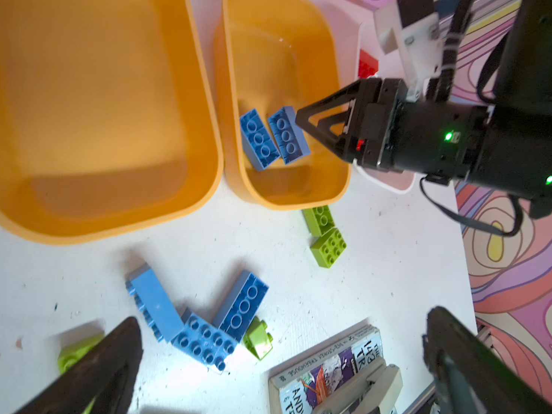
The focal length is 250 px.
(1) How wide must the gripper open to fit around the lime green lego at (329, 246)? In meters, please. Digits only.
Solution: 0.051
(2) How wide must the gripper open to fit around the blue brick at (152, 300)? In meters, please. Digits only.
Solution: 0.026
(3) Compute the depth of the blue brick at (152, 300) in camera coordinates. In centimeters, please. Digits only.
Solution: 22.3
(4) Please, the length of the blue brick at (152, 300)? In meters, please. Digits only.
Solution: 0.066
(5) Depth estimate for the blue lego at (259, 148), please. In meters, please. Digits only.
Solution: 0.304
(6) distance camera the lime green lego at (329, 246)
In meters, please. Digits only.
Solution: 0.357
